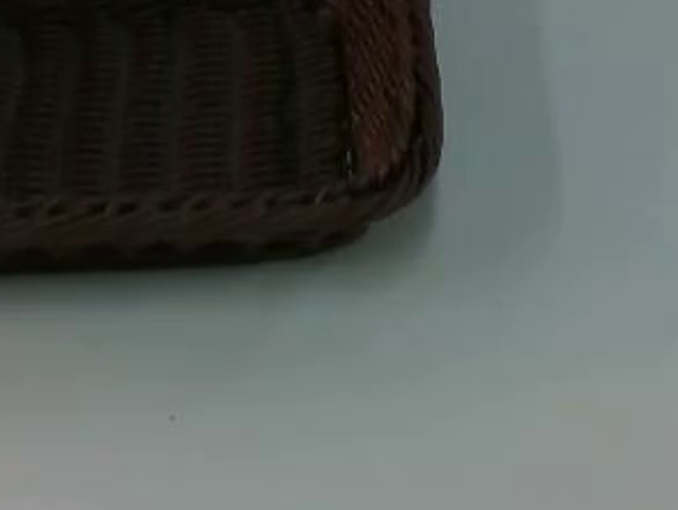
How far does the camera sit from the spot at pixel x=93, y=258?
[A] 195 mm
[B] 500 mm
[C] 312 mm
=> B
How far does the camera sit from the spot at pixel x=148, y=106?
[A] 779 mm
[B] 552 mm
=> B
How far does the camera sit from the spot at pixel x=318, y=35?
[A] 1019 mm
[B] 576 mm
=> B
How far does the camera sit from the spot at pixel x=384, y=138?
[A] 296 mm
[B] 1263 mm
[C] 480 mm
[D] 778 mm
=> C
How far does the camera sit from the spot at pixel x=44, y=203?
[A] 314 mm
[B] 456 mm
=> B
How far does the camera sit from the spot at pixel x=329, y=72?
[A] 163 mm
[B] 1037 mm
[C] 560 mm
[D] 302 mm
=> C
